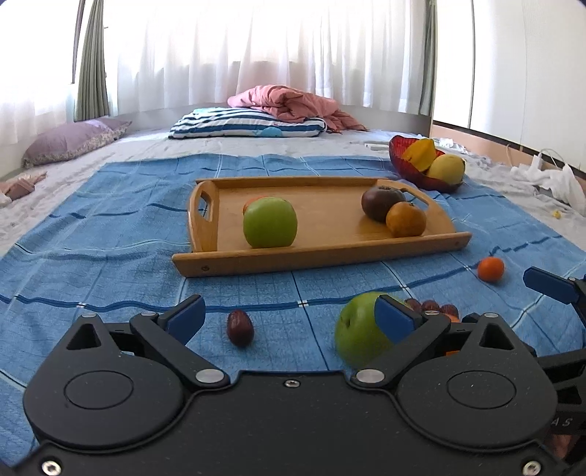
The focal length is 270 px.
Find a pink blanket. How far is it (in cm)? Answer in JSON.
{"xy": [286, 102], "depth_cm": 112.4}
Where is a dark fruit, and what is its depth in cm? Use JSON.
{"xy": [381, 203], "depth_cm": 36.4}
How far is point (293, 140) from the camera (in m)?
1.050
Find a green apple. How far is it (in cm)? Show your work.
Location: (269, 221)
Edges: (243, 222), (297, 222)
Size in the image = 297 - 243 = 54 px
True size ≈ 5.7 cm
Depth = focal length · true size / size in the image = 270 · 5.7 / 54 = 28.5 cm
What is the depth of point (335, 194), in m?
0.476
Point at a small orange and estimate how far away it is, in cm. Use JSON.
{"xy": [491, 269], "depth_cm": 25.5}
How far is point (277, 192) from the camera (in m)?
0.466
